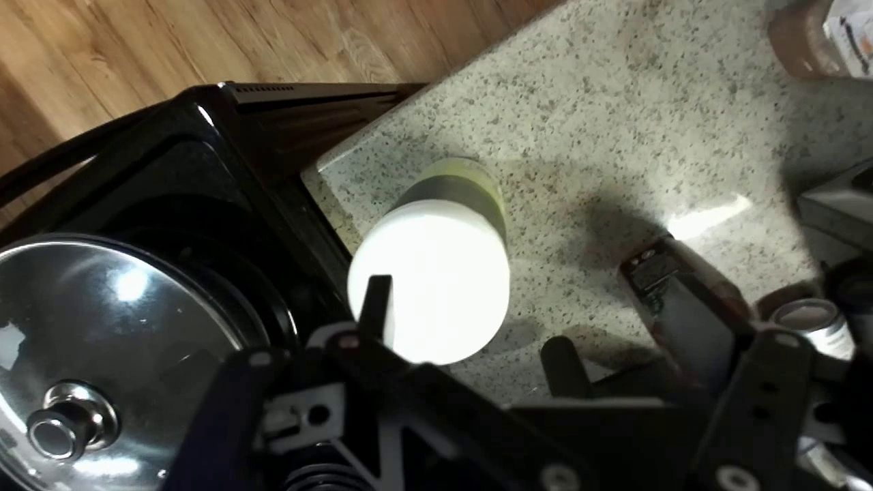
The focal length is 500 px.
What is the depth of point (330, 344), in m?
0.11
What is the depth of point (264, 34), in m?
1.24
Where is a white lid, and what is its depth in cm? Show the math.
Location: (436, 279)
Edge pixels: (376, 226), (493, 335)
Apparent span = √((493 − 376)² + (335 − 226)²) = 160 px
Real span ≈ 8.3 cm
Distance = focal length × real span / apparent span = 500 × 8.3 / 160 = 25.9 cm
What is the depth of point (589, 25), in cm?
40.1
